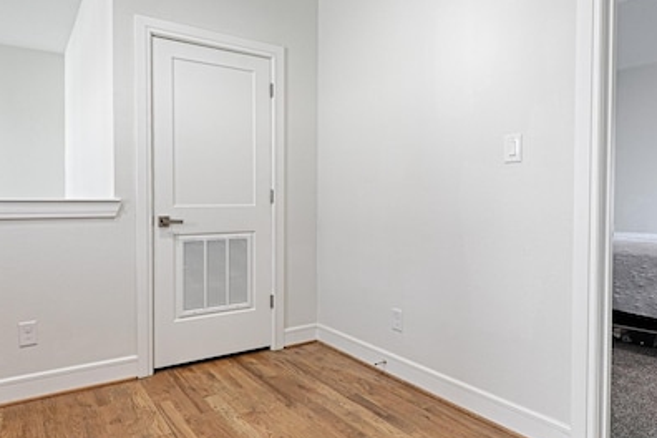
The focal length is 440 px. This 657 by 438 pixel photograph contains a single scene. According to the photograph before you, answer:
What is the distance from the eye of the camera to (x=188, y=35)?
2.51 m

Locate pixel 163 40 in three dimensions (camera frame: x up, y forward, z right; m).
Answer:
(1.05, 2.45, -0.98)

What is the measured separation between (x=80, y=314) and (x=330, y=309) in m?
1.57

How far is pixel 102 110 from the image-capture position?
259 cm

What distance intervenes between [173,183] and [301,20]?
1460mm

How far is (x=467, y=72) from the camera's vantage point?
7.15 ft

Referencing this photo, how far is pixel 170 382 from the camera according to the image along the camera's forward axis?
2.38 metres

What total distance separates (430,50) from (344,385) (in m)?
1.84

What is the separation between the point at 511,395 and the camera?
6.70 feet

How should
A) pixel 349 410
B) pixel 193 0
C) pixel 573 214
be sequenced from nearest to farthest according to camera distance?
pixel 573 214
pixel 349 410
pixel 193 0

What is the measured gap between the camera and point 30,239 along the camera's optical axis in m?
2.10

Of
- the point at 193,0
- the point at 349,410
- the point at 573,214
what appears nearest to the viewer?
the point at 573,214

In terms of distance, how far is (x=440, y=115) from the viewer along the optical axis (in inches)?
90.6

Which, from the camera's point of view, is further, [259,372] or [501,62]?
[259,372]

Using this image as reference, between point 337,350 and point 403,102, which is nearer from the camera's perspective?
point 403,102

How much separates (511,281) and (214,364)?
1.74 metres

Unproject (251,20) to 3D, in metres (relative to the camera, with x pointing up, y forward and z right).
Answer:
(1.29, 2.77, -0.51)

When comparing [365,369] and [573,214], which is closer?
[573,214]

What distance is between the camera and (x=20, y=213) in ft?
6.73

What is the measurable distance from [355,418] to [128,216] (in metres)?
1.58

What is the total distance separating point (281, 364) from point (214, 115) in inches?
62.8

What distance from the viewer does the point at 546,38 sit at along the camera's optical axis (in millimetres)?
1872

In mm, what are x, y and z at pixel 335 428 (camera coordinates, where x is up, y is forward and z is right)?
(-916, 1972, 20)
